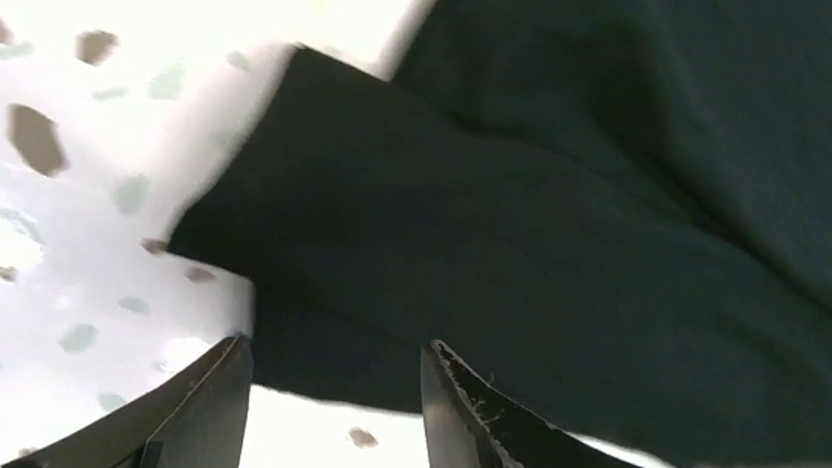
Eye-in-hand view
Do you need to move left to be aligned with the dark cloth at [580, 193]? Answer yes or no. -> no
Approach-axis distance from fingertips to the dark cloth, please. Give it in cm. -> 9.4
